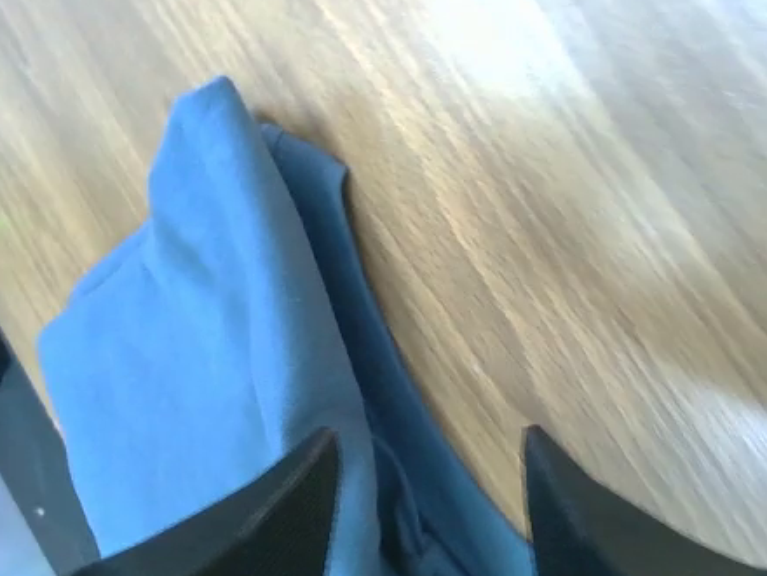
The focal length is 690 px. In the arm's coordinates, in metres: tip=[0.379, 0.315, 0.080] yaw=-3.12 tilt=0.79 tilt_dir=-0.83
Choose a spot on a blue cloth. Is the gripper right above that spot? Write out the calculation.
Blue cloth: pixel (196, 356)
Going straight down, the gripper lands at: (543, 370)
Offset right in the image ~ -0.132 m
Offset up in the image ~ -0.014 m, ignoring height (the point only appears above the landing spot because of the viewpoint)
Image right, in the arm's axes = (cos(yaw), sin(yaw)) = (cos(-3.12), sin(-3.12)) = (-1.000, -0.022)
Image up, in the arm's axes = (-sin(yaw), cos(yaw)) = (0.022, -1.000)
Move = offset right * image right + offset up * image up = -0.132 * (-1.000, -0.022) + (-0.014) * (0.022, -1.000) = (0.132, 0.017) m
Goal = tip + move = (0.379, 0.315) + (0.132, 0.017) = (0.511, 0.332) m
Length of the move = sqrt(0.132**2 + 0.017**2) = 0.133 m
Lined up (within 0.02 m)? 0.133 >= 0.02, so no
